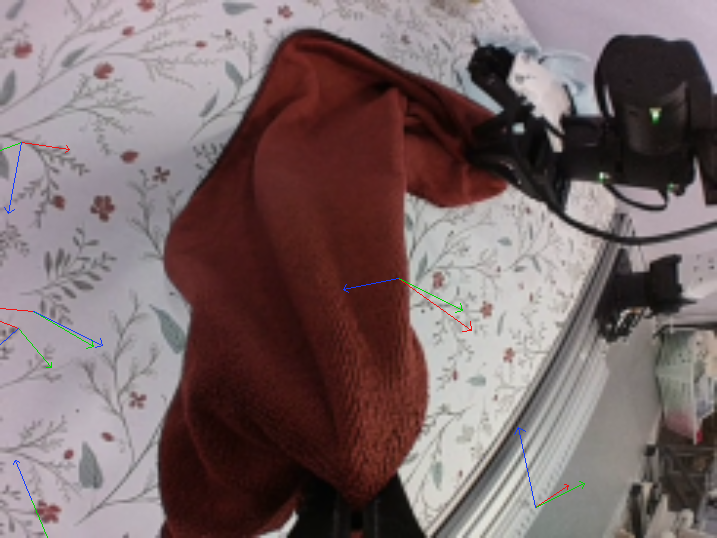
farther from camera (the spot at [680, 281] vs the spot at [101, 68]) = the spot at [680, 281]
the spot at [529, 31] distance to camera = 547 millimeters
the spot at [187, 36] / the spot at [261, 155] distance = 139 millimeters
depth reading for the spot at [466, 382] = 345 millimeters
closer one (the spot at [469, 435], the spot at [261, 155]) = the spot at [261, 155]
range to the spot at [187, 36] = 246 millimeters
